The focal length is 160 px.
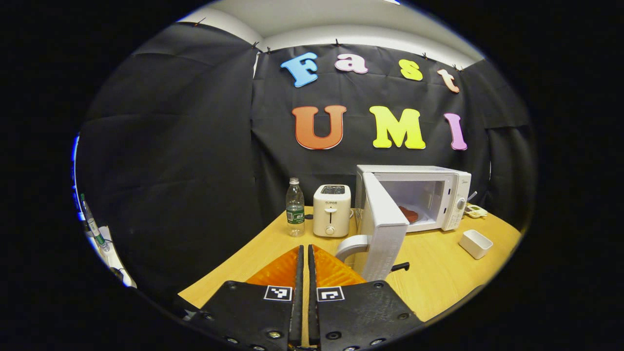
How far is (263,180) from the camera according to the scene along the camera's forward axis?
88.8 cm

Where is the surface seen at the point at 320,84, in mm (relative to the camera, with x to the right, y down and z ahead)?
(61, -646, 795)

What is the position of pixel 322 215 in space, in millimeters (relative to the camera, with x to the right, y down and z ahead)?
(37, 133, 466)

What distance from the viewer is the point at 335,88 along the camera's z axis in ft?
2.573

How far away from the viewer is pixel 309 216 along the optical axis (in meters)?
0.649

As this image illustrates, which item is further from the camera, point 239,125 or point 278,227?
point 239,125

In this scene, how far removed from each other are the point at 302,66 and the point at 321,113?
0.451m

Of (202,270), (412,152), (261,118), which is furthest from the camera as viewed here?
(261,118)

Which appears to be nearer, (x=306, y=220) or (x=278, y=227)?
(x=278, y=227)

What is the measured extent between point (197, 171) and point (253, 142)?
1.306ft

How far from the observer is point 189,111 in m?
0.489

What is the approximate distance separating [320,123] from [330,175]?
33.3cm

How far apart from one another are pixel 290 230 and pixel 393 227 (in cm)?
42.5

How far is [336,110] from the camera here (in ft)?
2.609

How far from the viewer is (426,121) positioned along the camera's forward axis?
70.0 cm

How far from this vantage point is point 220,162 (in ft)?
2.227

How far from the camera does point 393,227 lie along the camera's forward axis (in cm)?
10.8

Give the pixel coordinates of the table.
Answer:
(438, 278)
